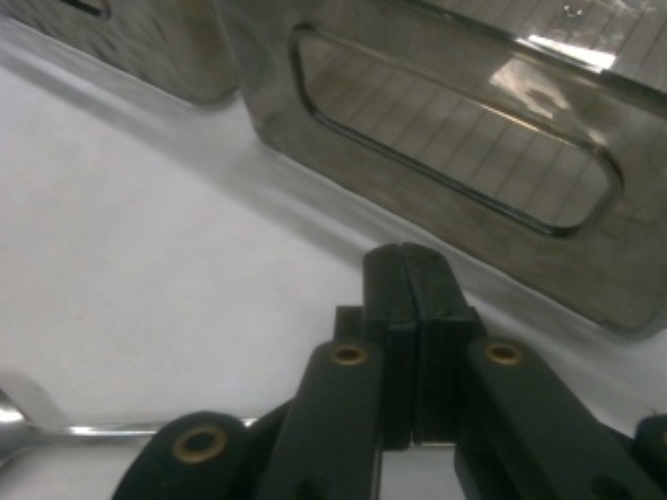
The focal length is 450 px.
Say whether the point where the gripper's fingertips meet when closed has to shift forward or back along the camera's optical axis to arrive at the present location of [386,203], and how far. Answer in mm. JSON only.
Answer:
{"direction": "forward", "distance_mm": 39}

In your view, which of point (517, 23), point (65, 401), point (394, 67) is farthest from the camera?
point (517, 23)

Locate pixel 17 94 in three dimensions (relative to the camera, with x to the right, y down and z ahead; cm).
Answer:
(-13.7, -6.7, 20.3)

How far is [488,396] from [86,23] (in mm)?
205

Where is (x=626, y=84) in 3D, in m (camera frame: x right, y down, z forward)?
(0.050, -0.029, 0.075)

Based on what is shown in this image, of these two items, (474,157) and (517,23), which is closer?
(474,157)

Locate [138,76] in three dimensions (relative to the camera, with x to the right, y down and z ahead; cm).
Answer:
(-8.2, -7.4, 19.6)

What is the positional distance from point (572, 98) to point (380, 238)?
0.264 feet

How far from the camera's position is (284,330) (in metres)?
0.14

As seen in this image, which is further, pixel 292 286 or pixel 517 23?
pixel 517 23

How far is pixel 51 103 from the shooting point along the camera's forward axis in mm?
199

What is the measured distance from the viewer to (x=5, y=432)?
130 mm

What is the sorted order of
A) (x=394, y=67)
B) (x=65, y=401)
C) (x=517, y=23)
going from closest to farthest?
(x=394, y=67), (x=65, y=401), (x=517, y=23)

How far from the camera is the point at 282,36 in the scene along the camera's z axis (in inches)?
4.64

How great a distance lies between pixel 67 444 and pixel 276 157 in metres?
0.11

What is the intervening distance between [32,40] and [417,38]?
212mm

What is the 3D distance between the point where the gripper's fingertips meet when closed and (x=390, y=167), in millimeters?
39

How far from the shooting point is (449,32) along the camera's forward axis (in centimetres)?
8.6

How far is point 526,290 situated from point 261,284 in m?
0.08

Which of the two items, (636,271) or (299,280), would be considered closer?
(636,271)

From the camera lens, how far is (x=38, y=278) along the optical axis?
0.516ft

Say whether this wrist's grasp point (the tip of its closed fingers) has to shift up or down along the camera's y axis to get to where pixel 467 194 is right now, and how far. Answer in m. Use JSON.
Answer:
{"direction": "up", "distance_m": 0.023}

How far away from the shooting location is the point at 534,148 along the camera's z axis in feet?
0.49

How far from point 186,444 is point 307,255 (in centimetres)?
9.8

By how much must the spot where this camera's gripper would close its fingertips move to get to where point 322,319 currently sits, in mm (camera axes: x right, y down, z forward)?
(-19, 13, 28)

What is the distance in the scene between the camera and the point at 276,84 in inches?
5.41

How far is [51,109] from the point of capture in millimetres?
197
